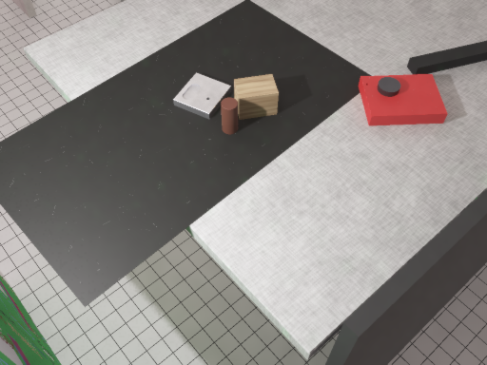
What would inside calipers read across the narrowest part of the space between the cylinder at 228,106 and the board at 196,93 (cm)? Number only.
3

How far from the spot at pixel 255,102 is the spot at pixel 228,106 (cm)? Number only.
6

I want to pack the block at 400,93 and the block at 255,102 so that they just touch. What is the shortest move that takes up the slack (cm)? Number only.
17

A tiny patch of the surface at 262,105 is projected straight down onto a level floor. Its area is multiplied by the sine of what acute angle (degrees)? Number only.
0

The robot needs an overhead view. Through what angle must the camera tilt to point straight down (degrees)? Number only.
36

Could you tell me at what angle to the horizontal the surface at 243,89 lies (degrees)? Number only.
0

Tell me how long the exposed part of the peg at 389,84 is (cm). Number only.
1

